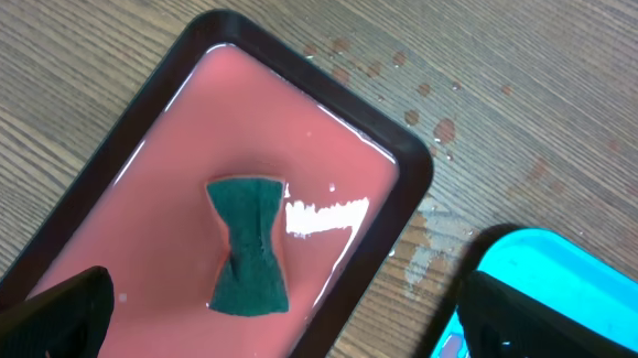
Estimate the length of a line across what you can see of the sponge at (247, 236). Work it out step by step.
Actual span ≈ 8.8 cm
Edge pixels: (246, 177), (249, 315)
Apparent span = √((249 - 246)² + (315 - 177)²) = 138 px
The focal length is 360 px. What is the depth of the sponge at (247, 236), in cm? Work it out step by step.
Depth = focal length × actual span / apparent span = 360 × 8.8 / 138 = 23.0 cm
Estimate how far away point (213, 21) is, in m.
0.234
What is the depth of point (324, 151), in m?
0.267
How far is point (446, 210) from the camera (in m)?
0.279
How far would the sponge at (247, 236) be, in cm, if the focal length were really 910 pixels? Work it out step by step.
Depth = focal length × actual span / apparent span = 910 × 8.8 / 138 = 58.0 cm
